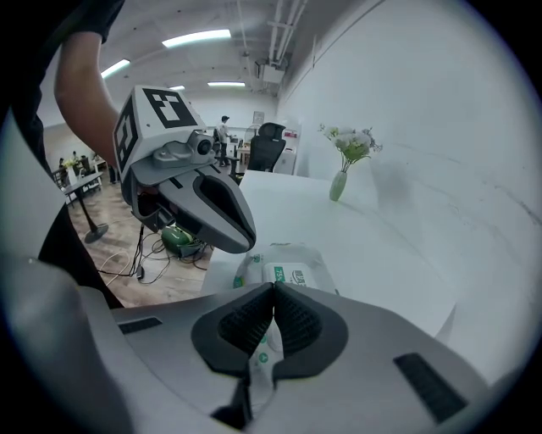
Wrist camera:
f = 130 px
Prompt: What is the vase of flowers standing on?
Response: The vase of flowers is standing on the white table.

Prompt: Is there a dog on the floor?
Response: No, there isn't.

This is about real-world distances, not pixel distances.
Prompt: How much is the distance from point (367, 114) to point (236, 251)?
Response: 40.3 in

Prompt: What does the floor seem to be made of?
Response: Wood or wood-look planks.

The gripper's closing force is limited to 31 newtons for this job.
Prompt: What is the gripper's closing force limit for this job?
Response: The closing force limit is 31 newtons.

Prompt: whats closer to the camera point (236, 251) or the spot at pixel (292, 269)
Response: point (236, 251)

